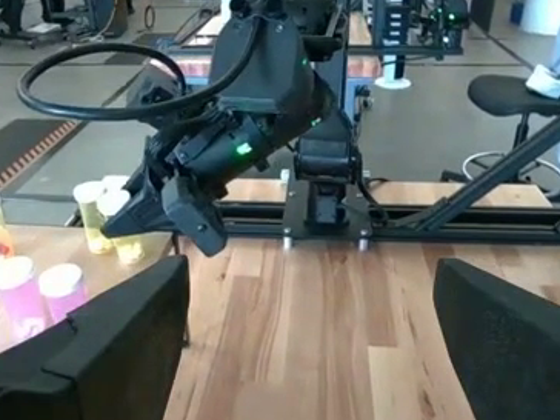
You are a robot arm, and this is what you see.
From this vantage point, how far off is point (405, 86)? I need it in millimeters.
Depth: 3938 millimeters.
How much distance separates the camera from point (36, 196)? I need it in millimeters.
Close to 2562 millimeters.
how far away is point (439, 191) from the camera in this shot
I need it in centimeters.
Around 81.9 centimeters.
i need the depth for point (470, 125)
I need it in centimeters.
About 319.9 centimeters from the camera.
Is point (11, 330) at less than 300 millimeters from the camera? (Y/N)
N.
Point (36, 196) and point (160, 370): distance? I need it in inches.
Somewhere around 109.1 inches.
